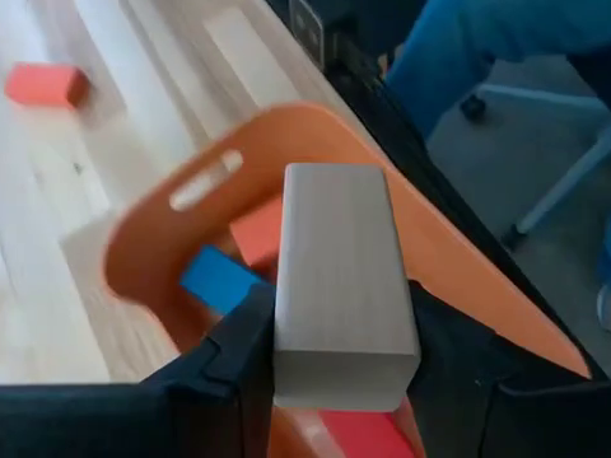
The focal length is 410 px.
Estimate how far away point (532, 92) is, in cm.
107.3
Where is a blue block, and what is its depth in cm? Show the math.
Location: (217, 279)
Edge pixels: (205, 304), (235, 261)
Apparent size = √((235 - 205)² + (304 - 261)²) = 52 px
True size ≈ 3.0 cm
Depth = focal length · true size / apparent size = 410 · 3.0 / 52 = 23.7 cm
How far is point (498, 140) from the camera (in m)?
1.071
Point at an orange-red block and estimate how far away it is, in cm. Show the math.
Location: (43, 84)
Edge pixels: (7, 81), (88, 88)
Apparent size = √((88 - 7)² + (88 - 81)²) = 81 px
True size ≈ 6.5 cm
Depth = focal length · true size / apparent size = 410 · 6.5 / 81 = 32.9 cm
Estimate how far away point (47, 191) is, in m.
0.315
